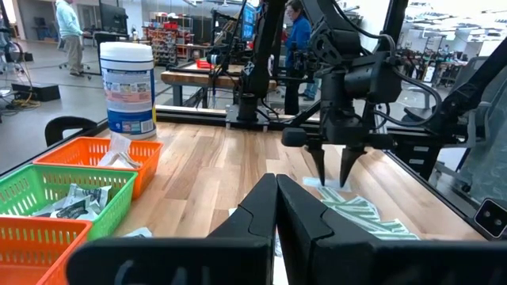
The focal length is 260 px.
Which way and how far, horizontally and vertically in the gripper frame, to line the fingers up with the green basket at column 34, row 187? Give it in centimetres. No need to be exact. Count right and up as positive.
[-33, -12]

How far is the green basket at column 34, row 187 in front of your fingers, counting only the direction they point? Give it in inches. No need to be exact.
9

